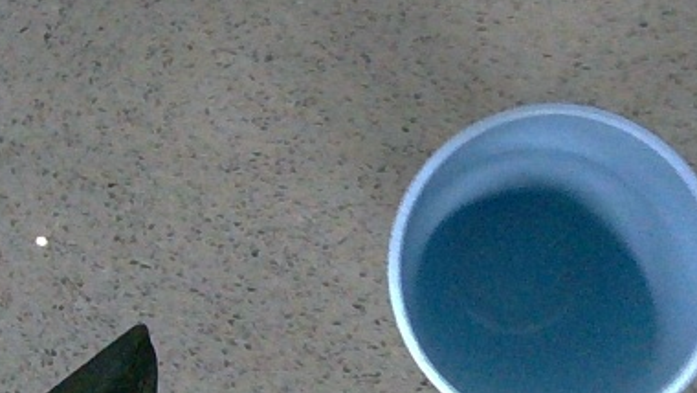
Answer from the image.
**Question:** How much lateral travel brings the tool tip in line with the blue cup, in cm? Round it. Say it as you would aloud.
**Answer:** Six centimetres right.

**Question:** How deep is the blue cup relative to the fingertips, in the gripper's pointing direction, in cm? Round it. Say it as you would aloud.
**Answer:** Fifteen centimetres.

